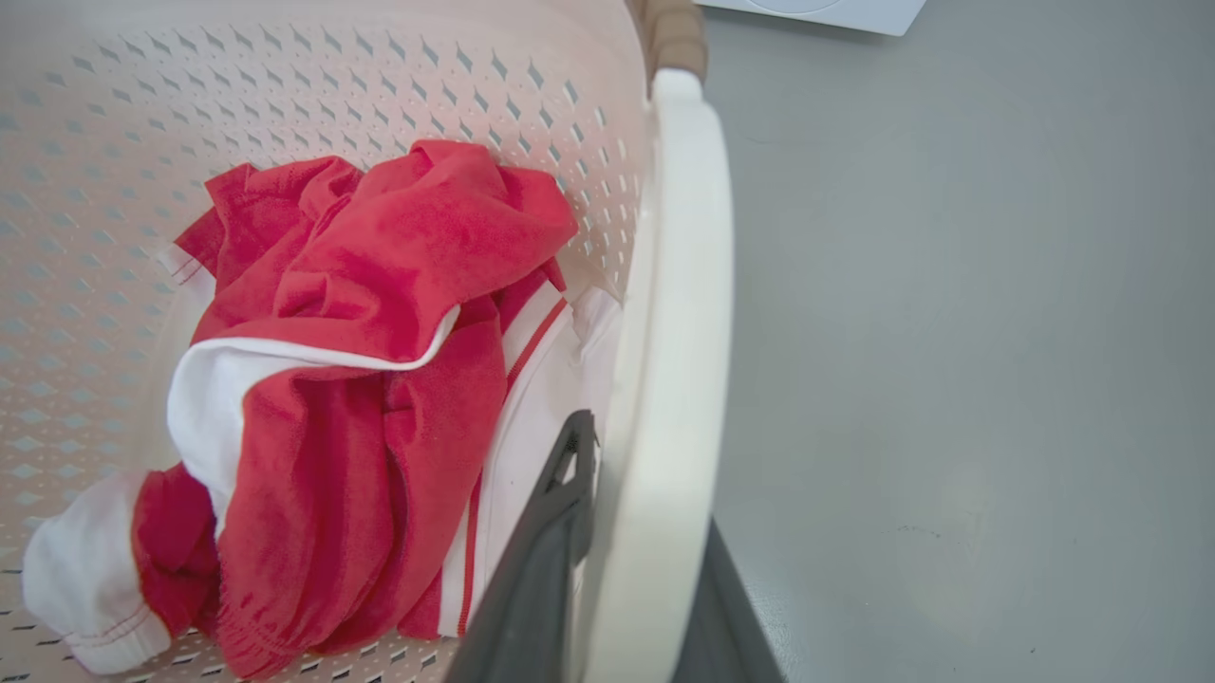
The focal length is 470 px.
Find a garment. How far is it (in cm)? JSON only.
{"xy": [276, 544], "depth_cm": 13.7}
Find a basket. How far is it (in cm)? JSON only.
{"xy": [162, 91], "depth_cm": 17.5}
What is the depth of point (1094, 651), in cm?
18.2
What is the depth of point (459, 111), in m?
0.16
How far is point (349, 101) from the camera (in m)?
0.17
